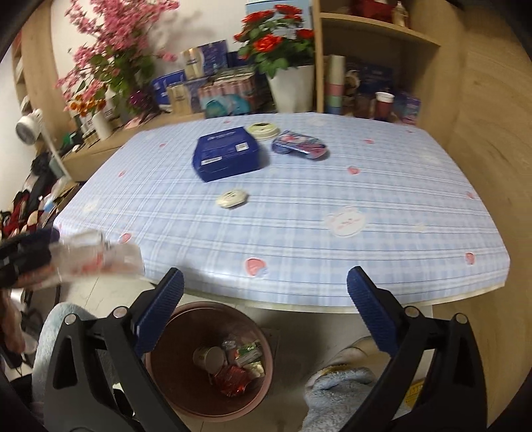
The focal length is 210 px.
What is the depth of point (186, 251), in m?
0.29
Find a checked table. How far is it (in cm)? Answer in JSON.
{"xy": [299, 212], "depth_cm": 32.1}
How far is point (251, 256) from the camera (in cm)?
27.5
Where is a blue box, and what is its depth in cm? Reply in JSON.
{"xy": [228, 154], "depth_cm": 39.2}
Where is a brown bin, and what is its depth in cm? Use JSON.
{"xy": [209, 358], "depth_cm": 45.2}
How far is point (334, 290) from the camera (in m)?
0.23
